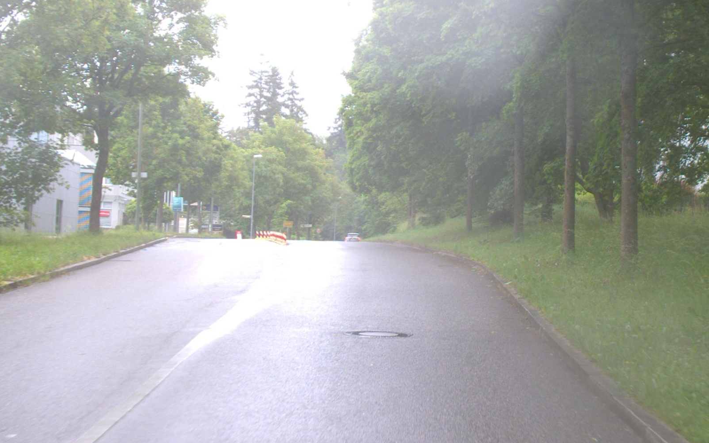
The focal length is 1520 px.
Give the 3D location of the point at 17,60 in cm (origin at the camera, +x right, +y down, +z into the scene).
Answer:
(-845, -401, 3814)

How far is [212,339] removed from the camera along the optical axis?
1535cm

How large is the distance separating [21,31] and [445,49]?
1196cm

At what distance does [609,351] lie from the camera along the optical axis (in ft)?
44.2

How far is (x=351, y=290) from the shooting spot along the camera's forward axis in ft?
78.0

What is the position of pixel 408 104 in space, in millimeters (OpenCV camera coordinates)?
(1959, -4183, 54810)

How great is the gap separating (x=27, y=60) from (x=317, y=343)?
25.2m

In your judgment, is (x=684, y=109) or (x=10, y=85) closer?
(x=684, y=109)

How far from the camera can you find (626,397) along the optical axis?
36.4ft

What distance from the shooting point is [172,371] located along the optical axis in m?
12.7

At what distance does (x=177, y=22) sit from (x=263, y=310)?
113ft

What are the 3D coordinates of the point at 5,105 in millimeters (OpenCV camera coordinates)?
(-8816, -2927, 38529)

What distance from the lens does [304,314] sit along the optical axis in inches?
741

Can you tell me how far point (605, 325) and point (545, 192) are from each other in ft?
124

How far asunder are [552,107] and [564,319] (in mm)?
26325

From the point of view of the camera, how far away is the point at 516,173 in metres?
54.3

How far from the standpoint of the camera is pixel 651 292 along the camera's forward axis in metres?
21.2

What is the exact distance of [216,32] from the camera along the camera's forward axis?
5165 cm

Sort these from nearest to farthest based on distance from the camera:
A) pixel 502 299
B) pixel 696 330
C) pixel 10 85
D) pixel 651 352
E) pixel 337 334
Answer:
pixel 651 352, pixel 696 330, pixel 337 334, pixel 502 299, pixel 10 85

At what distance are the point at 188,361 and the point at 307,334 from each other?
258 centimetres

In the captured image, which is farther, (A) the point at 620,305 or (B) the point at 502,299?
(B) the point at 502,299

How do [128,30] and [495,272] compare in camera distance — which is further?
[128,30]

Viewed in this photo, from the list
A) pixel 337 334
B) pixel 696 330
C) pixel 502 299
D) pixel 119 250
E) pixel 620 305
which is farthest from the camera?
pixel 119 250
